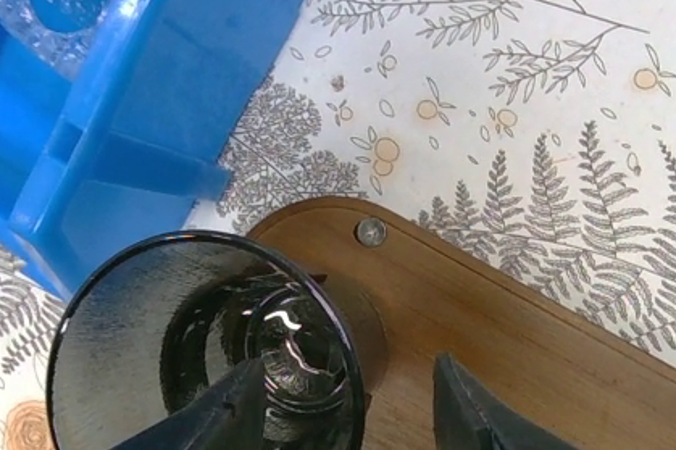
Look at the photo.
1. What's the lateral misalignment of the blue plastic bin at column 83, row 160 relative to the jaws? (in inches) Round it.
left: 3
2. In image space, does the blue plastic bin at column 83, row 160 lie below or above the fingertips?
above
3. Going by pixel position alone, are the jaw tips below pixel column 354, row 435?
no
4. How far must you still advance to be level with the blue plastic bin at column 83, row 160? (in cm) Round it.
7
